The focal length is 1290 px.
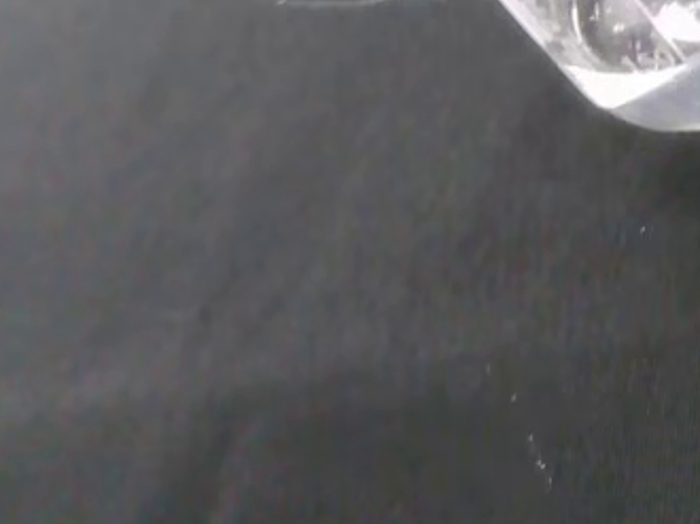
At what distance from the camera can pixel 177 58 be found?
0.330 metres

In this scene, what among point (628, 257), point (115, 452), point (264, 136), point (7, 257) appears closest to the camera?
point (628, 257)

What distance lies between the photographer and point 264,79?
296 millimetres

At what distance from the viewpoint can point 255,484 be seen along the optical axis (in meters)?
0.224

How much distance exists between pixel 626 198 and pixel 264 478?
77mm

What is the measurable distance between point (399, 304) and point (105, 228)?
0.353 feet

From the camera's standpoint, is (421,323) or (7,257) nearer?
(421,323)

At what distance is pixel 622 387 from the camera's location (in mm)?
182

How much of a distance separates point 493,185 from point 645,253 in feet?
0.127

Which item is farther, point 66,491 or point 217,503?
point 66,491

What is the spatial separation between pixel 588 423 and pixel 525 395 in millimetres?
13

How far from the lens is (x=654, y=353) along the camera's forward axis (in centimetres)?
18.2

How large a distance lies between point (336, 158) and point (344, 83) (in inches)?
0.83

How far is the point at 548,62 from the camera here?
0.232 m

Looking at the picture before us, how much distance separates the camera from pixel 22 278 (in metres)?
0.321

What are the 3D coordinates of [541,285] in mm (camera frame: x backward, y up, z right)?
(-203, -4, 30)

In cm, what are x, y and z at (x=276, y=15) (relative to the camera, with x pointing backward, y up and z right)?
(-30.8, 5.9, -1.8)

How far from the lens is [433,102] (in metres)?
0.248

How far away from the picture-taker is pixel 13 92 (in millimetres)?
387

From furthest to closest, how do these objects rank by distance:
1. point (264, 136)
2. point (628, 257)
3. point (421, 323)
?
point (264, 136), point (421, 323), point (628, 257)

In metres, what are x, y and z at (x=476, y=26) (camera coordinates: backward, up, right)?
(-0.252, 0.046, 0.025)

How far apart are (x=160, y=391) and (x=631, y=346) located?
10.6 cm

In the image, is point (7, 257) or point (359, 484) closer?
point (359, 484)
